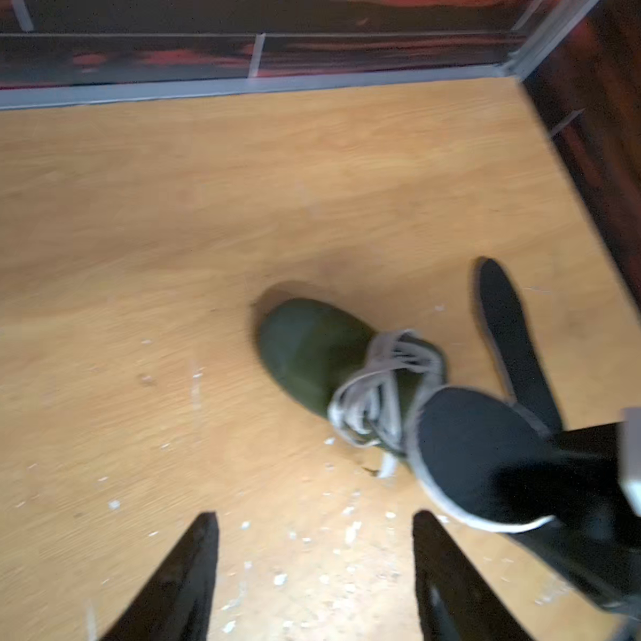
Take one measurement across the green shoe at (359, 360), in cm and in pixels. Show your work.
Physical size ≈ 9.3 cm
Opposite edges: (313, 412), (386, 332)
Size in the image = sqrt((386 - 313)^2 + (412 - 332)^2) = 108 px
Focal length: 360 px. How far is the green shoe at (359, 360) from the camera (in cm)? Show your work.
Distance = focal length * physical size / size in the image = 360 * 9.3 / 108 = 31.0 cm
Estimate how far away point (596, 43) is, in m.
0.55
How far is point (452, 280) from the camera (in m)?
0.47
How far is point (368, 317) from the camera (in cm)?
41.2
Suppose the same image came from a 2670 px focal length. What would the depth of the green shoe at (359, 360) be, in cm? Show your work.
Distance = focal length * physical size / size in the image = 2670 * 9.3 / 108 = 229.9 cm
